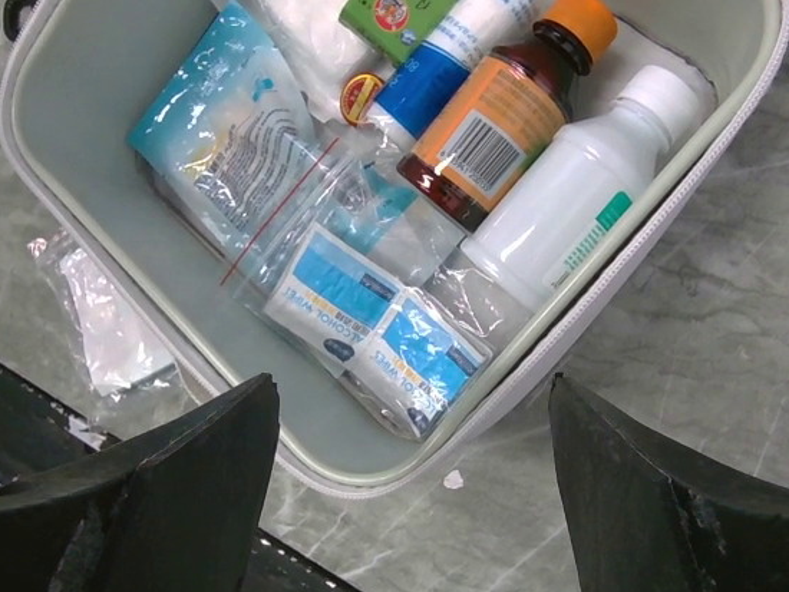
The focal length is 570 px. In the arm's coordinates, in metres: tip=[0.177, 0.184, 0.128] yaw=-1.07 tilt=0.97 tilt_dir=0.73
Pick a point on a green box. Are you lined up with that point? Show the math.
Green box: at (395, 12)
Going straight down, the gripper lands at: (490, 374)
Error right in the picture ~ -0.038 m
Error up in the picture ~ 0.156 m
Picture right, in the arm's axes = (cos(yaw), sin(yaw)) = (cos(-1.07), sin(-1.07)) = (0.480, -0.877)
Picture up, in the arm's axes = (-sin(yaw), cos(yaw)) = (0.877, 0.480)
Move = error right * picture right + error up * picture up = -0.038 * (0.480, -0.877) + 0.156 * (0.877, 0.480) = (0.119, 0.108) m
Goal = tip + move = (0.177, 0.184) + (0.119, 0.108) = (0.296, 0.292) m
Distance to move = sqrt(0.119**2 + 0.108**2) = 0.161 m
Lined up (within 0.02 m)? 0.161 >= 0.02, so no
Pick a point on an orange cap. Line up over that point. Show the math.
Orange cap: at (580, 12)
Going straight down, the gripper lands at: (490, 374)
Error right in the picture ~ 0.039 m
Error up in the picture ~ 0.140 m
Picture right, in the arm's axes = (cos(yaw), sin(yaw)) = (cos(-1.07), sin(-1.07)) = (0.480, -0.877)
Picture up, in the arm's axes = (-sin(yaw), cos(yaw)) = (0.877, 0.480)
Move = error right * picture right + error up * picture up = 0.039 * (0.480, -0.877) + 0.140 * (0.877, 0.480) = (0.142, 0.033) m
Goal = tip + move = (0.177, 0.184) + (0.142, 0.033) = (0.319, 0.217) m
Distance to move = sqrt(0.142**2 + 0.033**2) = 0.146 m
Already lined up (within 0.02 m)? 0.146 >= 0.02, so no
